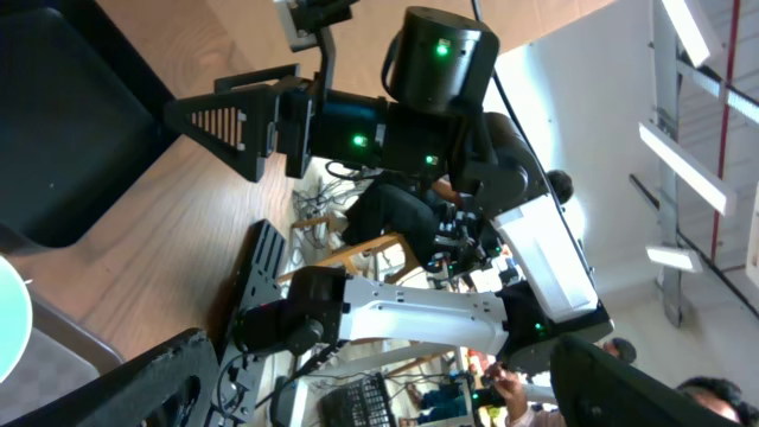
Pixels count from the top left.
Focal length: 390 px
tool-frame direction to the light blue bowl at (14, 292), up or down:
down
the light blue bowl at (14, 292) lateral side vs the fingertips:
left
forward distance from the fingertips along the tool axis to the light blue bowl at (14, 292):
145 mm
